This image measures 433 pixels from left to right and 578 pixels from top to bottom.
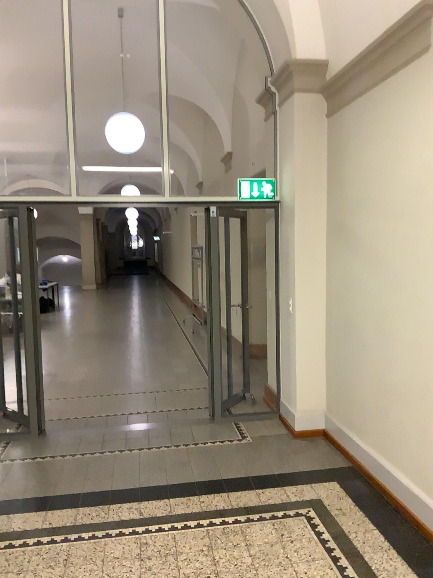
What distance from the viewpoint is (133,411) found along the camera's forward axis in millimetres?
4941

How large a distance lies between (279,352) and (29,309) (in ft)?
8.12

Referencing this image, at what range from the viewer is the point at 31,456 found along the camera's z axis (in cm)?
396

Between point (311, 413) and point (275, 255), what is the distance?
1486mm

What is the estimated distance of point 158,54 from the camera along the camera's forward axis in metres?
4.44

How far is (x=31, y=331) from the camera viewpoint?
468cm

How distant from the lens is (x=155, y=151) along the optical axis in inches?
177

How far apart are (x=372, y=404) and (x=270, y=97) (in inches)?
122

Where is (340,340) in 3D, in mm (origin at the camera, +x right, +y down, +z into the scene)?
(1048, 488, 4012)

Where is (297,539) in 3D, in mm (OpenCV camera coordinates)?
(481, 1505, 2803)

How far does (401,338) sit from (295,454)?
1.45m

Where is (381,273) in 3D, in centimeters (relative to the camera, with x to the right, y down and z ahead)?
(114, -6, 328)

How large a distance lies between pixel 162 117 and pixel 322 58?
149 cm

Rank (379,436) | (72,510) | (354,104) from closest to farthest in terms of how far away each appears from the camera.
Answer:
1. (72,510)
2. (379,436)
3. (354,104)

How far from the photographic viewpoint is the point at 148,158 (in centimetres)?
452

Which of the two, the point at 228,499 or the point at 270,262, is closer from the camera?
the point at 228,499

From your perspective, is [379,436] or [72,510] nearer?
[72,510]

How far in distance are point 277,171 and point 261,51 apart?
4.09ft

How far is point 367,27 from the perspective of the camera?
3295mm

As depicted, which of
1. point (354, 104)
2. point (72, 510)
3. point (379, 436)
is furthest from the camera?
point (354, 104)

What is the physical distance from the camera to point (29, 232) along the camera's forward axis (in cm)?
457

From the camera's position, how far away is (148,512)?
10.2 feet

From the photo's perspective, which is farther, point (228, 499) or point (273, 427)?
point (273, 427)
